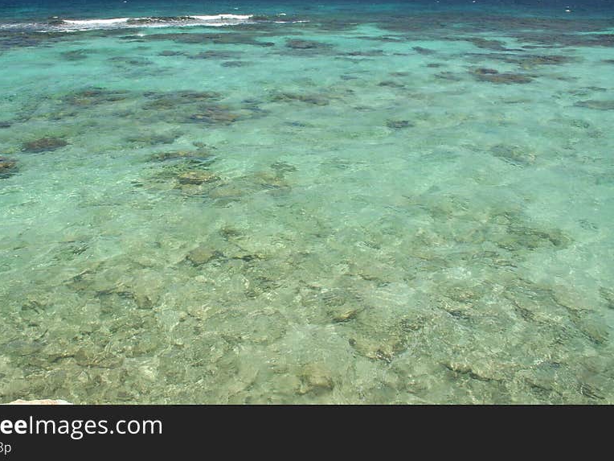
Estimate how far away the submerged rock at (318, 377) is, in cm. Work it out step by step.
Edge pixels: (298, 380), (334, 380)
Physical size ≈ 28.9 cm
Apparent size = 334 - 298 = 36 px
Focal length ≈ 480 px
Distance from the camera = focal length × physical size / apparent size = 480 × 28.9 / 36 = 385.3 cm
